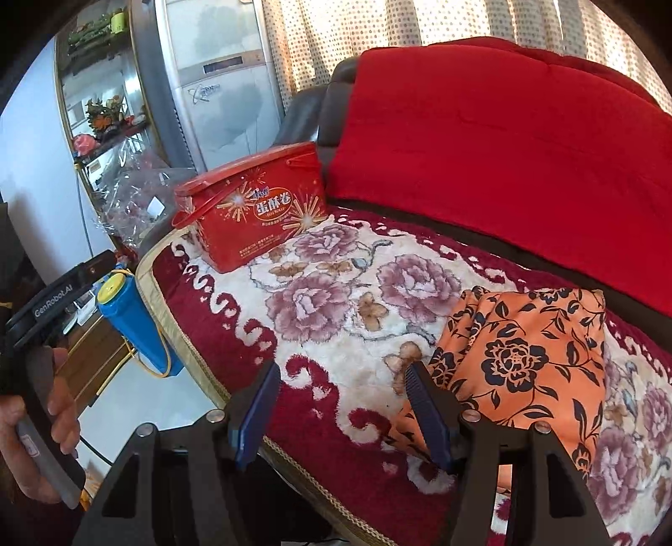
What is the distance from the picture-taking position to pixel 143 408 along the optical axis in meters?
0.750

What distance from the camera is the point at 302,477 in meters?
0.245

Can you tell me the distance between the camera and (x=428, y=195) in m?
0.516

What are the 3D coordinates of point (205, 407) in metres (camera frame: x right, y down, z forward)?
(-0.475, 0.392, 0.757)

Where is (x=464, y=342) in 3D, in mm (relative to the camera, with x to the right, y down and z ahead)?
(144, 54, 273)

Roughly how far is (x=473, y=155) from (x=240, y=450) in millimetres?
602

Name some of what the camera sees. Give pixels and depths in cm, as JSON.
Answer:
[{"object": "floral sofa cover", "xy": [336, 318], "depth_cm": 35.7}, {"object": "red blanket", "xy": [504, 142], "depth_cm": 39.3}]

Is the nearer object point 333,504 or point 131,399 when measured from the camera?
point 333,504

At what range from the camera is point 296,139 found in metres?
0.878

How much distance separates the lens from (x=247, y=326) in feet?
1.231

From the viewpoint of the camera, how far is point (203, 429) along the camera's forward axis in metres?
0.065

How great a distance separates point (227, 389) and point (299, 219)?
38.9cm

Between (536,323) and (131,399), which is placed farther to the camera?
(131,399)

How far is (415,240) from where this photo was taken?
1.561 feet

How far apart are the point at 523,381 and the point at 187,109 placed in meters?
1.290

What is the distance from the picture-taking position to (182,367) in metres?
0.870

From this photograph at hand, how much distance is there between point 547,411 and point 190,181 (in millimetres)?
744

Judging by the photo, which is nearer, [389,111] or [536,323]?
[536,323]
